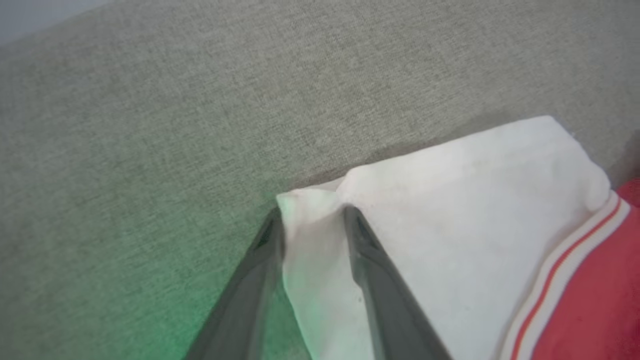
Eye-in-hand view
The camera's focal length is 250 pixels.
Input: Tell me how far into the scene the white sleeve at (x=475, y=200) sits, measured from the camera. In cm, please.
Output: About 11 centimeters from the camera.
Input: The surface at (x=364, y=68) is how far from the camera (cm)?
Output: It's about 12 centimeters away.
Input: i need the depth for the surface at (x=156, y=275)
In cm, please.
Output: 9 centimeters, roughly.
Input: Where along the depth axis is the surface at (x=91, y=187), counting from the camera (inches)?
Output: 4 inches or so.
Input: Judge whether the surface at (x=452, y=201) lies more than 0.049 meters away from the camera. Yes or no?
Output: Yes
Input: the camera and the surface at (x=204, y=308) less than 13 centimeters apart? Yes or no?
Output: Yes
